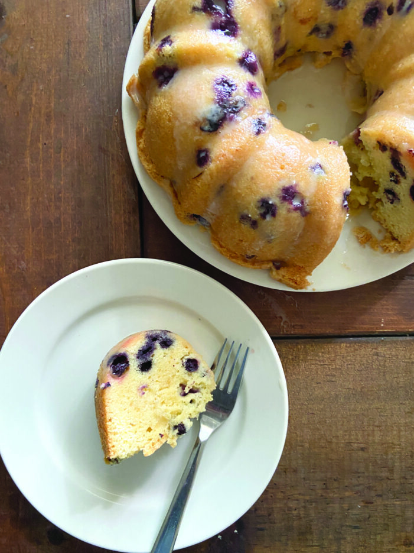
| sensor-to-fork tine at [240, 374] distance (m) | 0.429 |
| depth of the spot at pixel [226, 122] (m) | 0.376 |
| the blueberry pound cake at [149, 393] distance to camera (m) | 0.415 |
